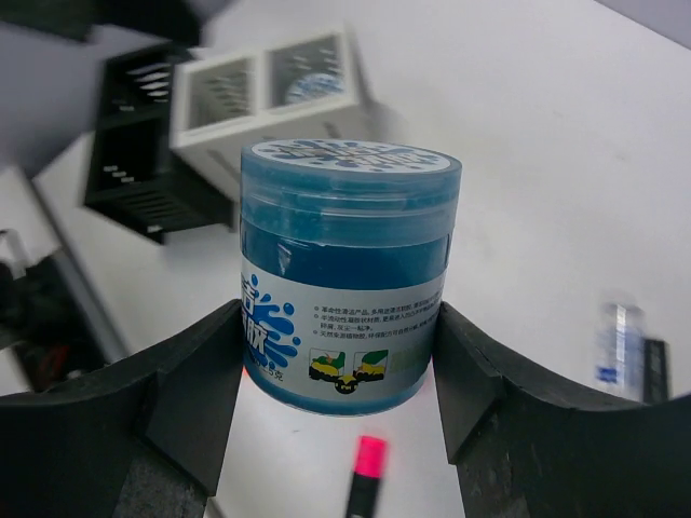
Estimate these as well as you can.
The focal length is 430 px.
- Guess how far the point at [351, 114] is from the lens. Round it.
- 39 centimeters
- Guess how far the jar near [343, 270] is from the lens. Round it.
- 10 centimeters
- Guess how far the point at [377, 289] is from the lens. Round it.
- 11 centimeters
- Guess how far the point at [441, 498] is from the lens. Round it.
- 38 centimeters
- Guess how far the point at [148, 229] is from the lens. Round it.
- 52 centimeters
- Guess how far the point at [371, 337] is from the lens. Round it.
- 11 centimeters
